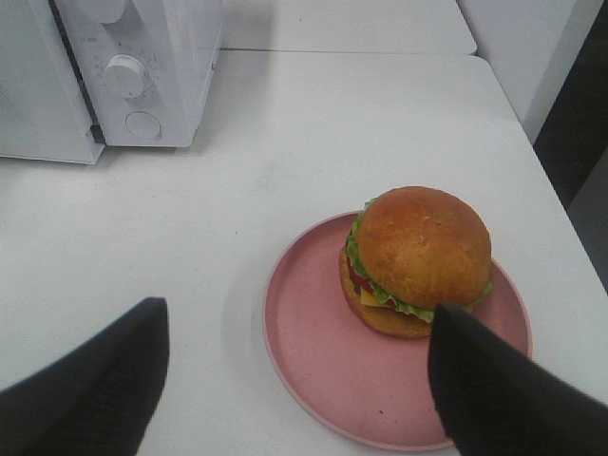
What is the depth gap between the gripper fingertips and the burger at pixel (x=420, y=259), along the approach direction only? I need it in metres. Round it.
0.18

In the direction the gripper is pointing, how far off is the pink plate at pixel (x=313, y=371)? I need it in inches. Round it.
7

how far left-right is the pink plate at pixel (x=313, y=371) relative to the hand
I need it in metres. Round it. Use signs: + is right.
+0.01

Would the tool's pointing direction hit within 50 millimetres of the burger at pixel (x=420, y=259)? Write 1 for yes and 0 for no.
0

